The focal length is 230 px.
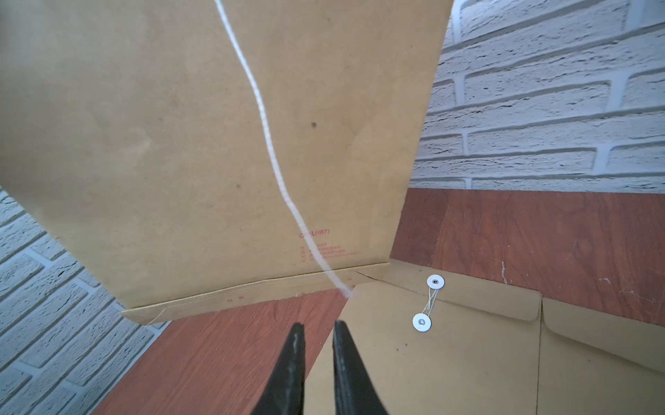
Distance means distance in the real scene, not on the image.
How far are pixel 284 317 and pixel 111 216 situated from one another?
0.327 m

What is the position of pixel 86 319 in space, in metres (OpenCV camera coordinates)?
(-0.501, 0.232, 0.499)

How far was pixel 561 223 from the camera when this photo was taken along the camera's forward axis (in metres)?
0.346

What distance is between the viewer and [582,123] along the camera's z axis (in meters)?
0.320

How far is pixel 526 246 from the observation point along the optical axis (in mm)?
342

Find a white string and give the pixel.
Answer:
(266, 125)

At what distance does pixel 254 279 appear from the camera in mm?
231

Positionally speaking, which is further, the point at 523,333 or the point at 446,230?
the point at 446,230

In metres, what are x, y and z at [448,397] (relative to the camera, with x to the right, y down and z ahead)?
(0.140, 0.199, 0.255)

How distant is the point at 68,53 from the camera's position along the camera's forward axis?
0.115 meters

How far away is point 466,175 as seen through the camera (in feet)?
1.463

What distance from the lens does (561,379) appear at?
23.1 cm

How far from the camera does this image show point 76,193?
0.153 metres

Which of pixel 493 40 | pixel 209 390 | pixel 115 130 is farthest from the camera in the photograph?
pixel 209 390

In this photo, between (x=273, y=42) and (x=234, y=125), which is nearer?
(x=273, y=42)

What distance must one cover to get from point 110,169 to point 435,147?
465 mm

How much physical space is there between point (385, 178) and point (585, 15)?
1.039ft

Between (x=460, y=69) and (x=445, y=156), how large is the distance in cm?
14.3
